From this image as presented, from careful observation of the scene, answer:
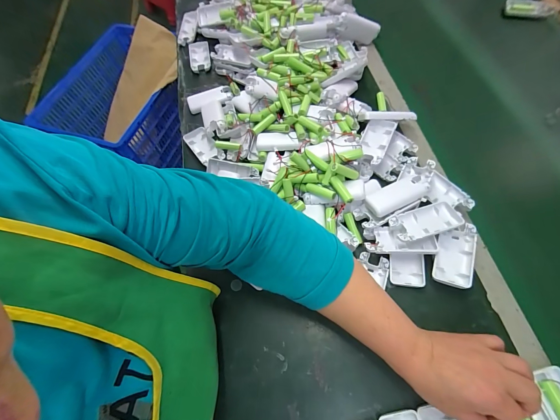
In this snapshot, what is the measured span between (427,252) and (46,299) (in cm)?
40.4

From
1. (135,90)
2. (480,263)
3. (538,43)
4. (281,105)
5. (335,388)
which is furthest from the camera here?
(135,90)

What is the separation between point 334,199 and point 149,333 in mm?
301

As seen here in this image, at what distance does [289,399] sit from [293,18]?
0.691 m

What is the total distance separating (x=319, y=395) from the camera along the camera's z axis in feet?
1.164

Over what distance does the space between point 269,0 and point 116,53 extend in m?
1.280

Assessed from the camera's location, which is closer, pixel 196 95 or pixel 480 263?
pixel 480 263

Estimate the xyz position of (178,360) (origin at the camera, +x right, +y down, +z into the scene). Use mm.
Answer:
(-94, 139, 262)

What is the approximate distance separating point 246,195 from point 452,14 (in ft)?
2.628

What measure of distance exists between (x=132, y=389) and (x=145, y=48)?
1.635 meters

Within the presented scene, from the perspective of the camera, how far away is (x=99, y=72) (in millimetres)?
1502

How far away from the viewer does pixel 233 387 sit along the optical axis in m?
0.366

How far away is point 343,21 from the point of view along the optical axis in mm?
597

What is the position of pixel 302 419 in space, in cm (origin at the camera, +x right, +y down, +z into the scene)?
(2.8, 25.7, 34.6)

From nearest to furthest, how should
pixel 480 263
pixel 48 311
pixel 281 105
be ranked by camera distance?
pixel 48 311 → pixel 480 263 → pixel 281 105

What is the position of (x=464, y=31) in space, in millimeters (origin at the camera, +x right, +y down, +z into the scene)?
(439, -425, 672)

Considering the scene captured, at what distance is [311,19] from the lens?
60.5 cm

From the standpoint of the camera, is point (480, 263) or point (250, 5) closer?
point (480, 263)

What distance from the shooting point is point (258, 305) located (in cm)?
41.7

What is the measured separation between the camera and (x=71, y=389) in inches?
7.48

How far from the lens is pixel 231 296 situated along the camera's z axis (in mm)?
422

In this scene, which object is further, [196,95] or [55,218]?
[196,95]

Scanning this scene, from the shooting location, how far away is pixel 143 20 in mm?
1384
